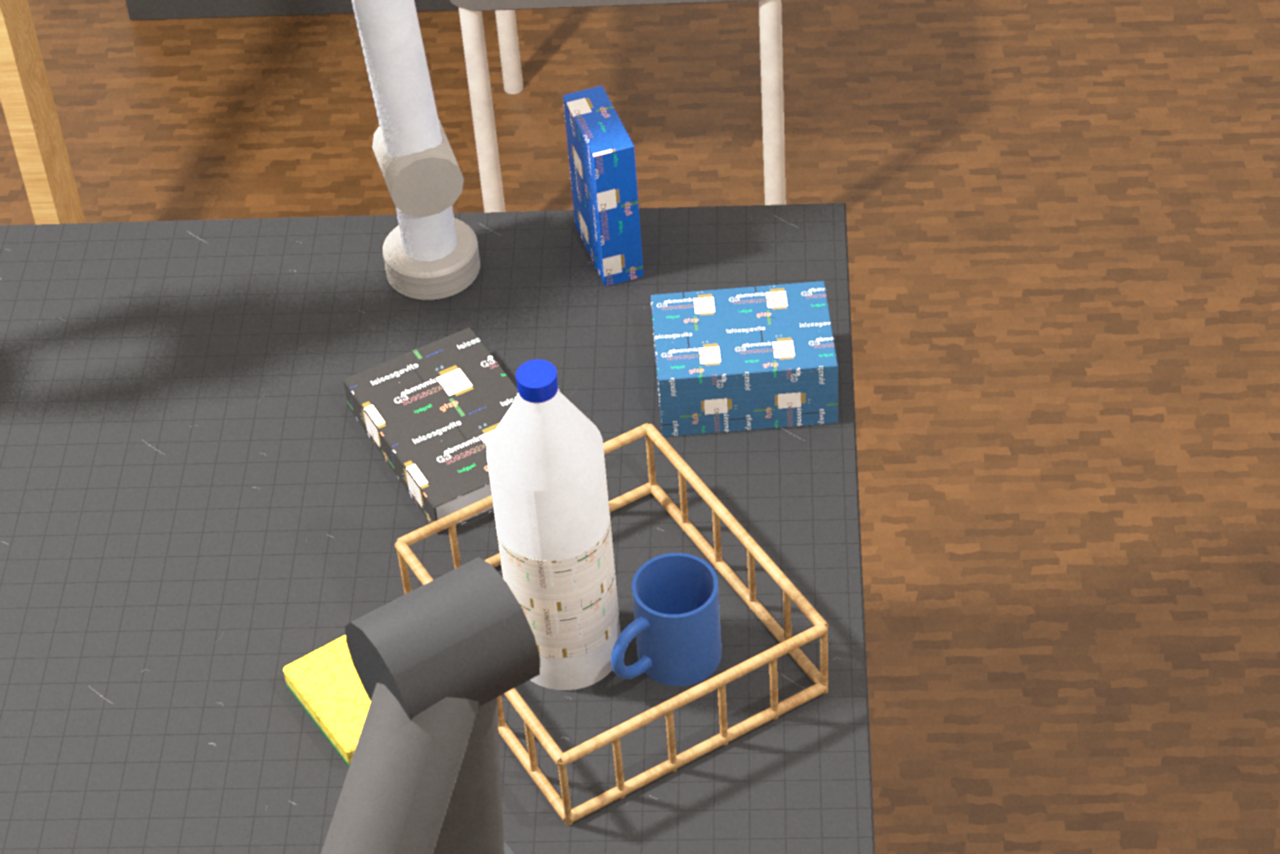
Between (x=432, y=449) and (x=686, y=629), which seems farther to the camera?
(x=432, y=449)

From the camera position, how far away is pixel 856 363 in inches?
139.93

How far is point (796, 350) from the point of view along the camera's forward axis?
2.339 m

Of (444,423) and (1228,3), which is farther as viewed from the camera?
(1228,3)

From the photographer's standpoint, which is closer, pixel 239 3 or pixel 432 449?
pixel 432 449

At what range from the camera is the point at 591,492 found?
203.8 centimetres

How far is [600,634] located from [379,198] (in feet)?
5.901

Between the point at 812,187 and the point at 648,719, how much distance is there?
1.860 m

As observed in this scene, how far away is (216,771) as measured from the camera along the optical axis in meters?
2.139

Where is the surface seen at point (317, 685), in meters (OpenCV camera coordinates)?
(-0.257, 0.206, 2.164)

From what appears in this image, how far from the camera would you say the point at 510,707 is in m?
2.168

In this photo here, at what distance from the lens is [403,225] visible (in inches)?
97.69

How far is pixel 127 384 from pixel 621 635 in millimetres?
597

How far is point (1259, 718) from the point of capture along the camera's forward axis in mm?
3105

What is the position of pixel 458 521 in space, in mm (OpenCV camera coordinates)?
(-148, 77, 2211)

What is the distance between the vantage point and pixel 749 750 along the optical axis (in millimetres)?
2124

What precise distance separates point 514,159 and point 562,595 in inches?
73.61
